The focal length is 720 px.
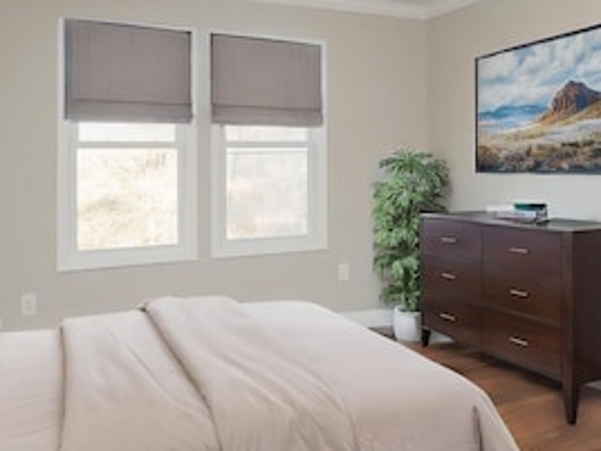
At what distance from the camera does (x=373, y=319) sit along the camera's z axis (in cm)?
563

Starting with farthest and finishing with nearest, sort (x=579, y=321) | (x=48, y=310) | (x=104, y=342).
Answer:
(x=48, y=310)
(x=579, y=321)
(x=104, y=342)

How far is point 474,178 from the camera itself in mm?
5194

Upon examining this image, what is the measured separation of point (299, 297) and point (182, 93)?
65.5 inches

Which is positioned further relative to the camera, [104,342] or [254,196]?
[254,196]

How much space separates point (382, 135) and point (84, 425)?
4.08 meters

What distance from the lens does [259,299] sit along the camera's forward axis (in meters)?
5.22

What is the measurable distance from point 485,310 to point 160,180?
7.71ft

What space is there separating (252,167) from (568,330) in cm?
263

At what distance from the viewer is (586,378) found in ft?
11.5

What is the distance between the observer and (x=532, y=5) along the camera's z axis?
4.54 meters

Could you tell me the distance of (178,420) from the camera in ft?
6.45

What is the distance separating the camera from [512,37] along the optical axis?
4.73 meters

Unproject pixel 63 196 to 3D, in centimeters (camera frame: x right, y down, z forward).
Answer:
(-149, -17, 475)

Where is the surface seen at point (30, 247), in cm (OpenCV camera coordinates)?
(-167, 15, 464)

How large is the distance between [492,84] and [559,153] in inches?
32.5

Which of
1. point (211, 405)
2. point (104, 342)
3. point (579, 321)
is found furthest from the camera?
point (579, 321)

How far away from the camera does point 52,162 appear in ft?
15.4

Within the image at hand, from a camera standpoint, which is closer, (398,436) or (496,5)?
(398,436)

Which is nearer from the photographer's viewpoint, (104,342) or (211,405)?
(211,405)

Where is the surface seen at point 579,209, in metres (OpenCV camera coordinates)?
(1.68, -0.09, 4.21)

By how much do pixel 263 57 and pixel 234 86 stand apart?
31 centimetres

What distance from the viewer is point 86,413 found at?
198 centimetres
